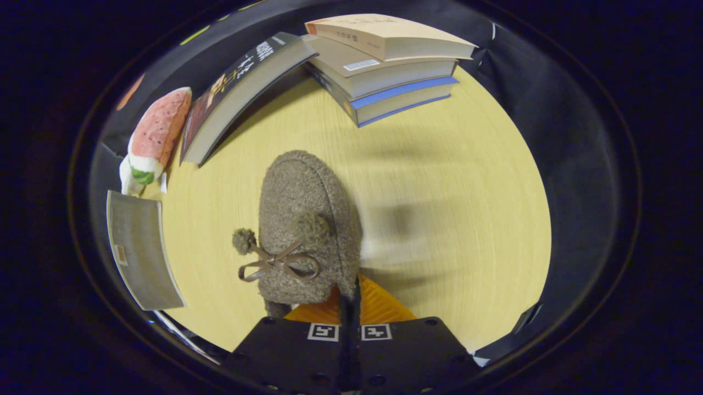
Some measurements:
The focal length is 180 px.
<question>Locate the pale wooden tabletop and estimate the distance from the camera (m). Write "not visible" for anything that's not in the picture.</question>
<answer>(439, 209), 0.170 metres</answer>
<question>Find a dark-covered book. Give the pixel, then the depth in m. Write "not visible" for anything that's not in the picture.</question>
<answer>(241, 92), 0.135 metres</answer>
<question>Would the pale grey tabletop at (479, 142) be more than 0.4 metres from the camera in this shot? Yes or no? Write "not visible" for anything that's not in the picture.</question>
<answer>not visible</answer>
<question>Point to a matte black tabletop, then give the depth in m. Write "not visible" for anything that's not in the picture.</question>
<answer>not visible</answer>
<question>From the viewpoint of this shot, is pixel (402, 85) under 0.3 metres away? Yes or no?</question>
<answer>Yes</answer>
